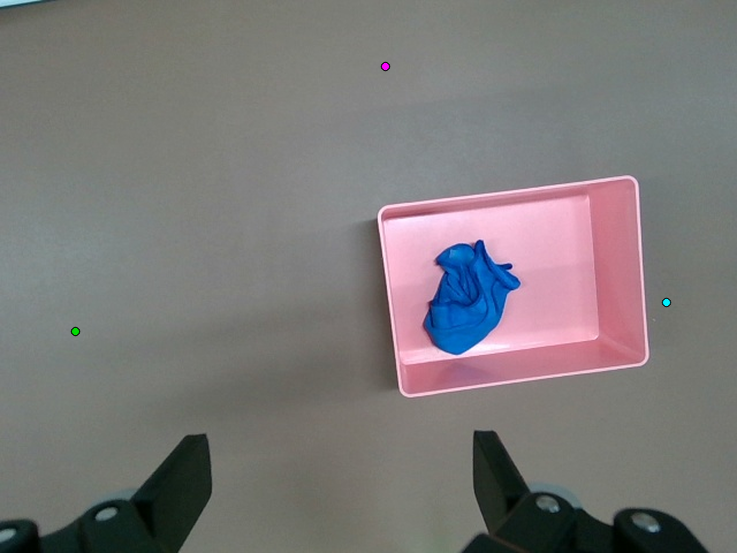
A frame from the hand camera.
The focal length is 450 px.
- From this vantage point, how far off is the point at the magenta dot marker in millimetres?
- It's 607 mm away.
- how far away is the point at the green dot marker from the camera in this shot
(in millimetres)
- I'd estimate 643 mm.
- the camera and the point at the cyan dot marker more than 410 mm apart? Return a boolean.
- true
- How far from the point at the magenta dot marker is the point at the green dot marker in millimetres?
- Around 582 mm.
